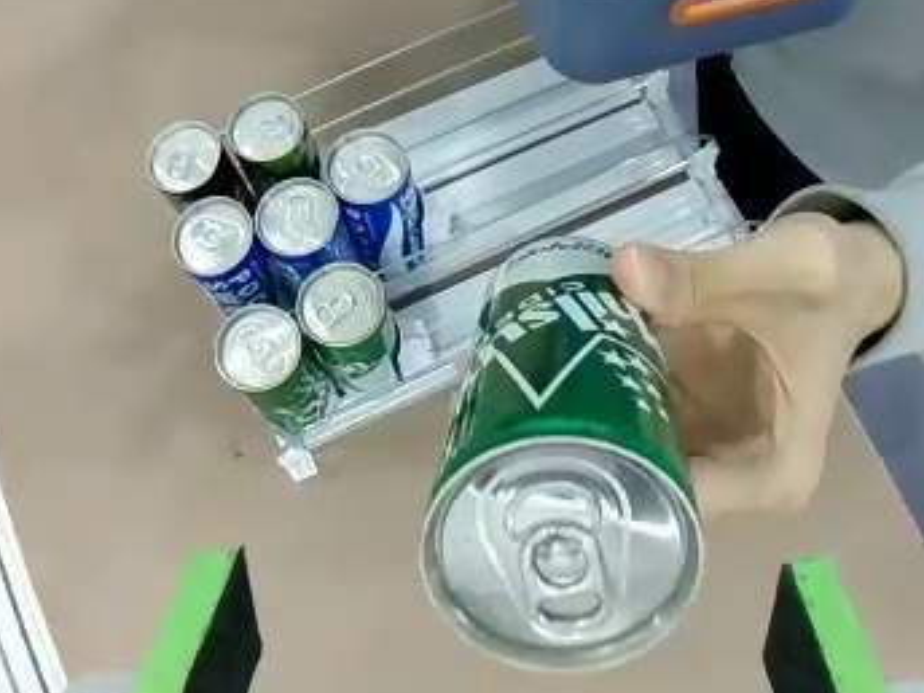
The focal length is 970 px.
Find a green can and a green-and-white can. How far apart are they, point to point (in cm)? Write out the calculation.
Green can: pixel (267, 363), depth ≈ 54.2 cm
Green-and-white can: pixel (345, 312), depth ≈ 55.1 cm
Difference in the image plane ≈ 5.3 cm
Depth difference = 55.1 - 54.2 = 0.9 cm
Total distance = √(difference in the image plane² + depth difference²) = √(5.3² + 0.9²) = 5.4 cm
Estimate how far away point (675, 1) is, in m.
0.417
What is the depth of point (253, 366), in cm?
54.2
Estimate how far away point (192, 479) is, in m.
0.664
